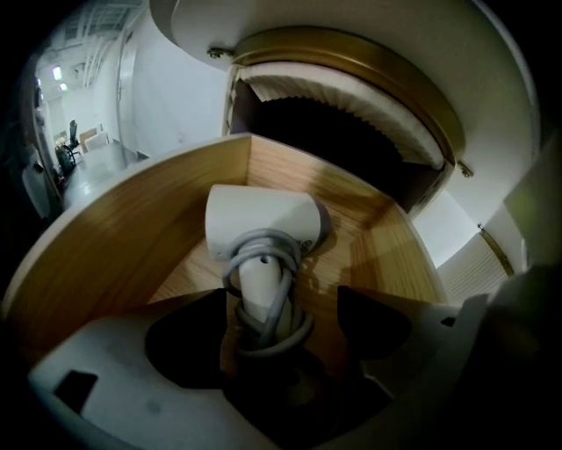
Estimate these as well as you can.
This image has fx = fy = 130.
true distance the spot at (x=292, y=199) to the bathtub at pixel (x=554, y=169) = can't see any bathtub
